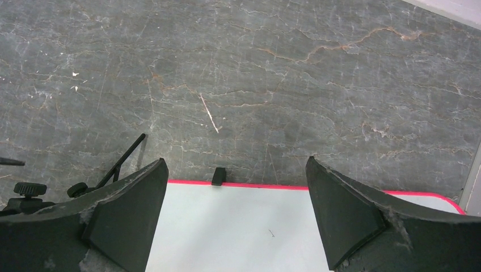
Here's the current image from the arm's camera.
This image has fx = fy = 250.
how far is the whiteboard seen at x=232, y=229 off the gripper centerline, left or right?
6 mm left to line up with the whiteboard seen at x=232, y=229.

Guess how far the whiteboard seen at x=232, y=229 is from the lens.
It's about 282 mm away.

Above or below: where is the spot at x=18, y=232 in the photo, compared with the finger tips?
In the photo, the spot at x=18, y=232 is below the finger tips.

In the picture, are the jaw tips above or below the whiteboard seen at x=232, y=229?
In the picture, the jaw tips are above the whiteboard seen at x=232, y=229.

